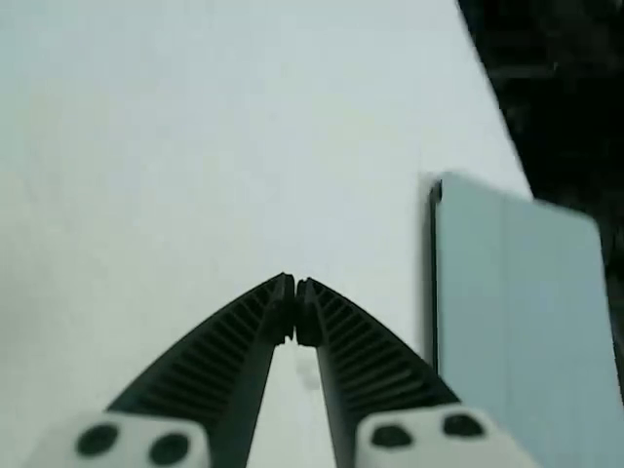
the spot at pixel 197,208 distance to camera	0.29 m
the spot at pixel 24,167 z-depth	0.25 m
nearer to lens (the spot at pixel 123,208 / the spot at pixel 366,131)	the spot at pixel 123,208
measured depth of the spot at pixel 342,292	0.31 m
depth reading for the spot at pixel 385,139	0.36 m
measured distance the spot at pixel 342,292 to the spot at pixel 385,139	0.13 m
